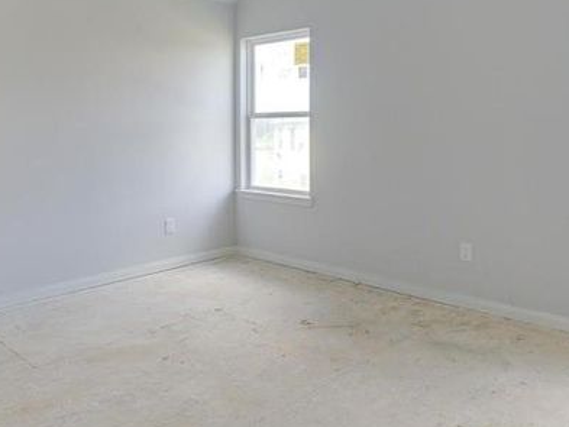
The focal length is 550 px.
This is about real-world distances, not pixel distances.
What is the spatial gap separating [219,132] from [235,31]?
997 millimetres

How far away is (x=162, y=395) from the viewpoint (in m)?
2.69

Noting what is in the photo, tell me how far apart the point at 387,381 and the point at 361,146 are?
2.01m

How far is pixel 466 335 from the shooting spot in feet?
11.1

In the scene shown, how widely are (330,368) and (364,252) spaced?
62.3 inches

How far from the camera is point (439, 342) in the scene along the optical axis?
10.8 feet

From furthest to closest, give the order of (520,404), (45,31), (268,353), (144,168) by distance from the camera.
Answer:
(144,168) → (45,31) → (268,353) → (520,404)

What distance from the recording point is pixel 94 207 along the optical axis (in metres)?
4.38

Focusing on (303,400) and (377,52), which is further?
(377,52)

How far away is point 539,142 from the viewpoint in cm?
337

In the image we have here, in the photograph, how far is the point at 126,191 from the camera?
4.56 meters

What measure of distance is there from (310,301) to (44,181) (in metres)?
2.13

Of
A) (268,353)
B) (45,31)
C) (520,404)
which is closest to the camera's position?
(520,404)

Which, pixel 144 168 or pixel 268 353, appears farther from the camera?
pixel 144 168

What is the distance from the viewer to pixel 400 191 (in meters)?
4.13

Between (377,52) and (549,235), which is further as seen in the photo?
(377,52)

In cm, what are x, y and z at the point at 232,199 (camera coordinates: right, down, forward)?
(-51, -17, 540)

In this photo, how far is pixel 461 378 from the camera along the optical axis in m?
2.83

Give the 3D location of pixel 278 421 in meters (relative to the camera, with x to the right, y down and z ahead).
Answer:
(-0.02, 0.86, 2.46)

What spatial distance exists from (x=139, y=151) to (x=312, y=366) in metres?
2.50

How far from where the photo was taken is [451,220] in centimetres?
387

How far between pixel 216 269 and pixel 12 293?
1601 millimetres

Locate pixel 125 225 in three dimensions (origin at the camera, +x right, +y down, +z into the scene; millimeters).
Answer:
(-1305, 68, 4583)
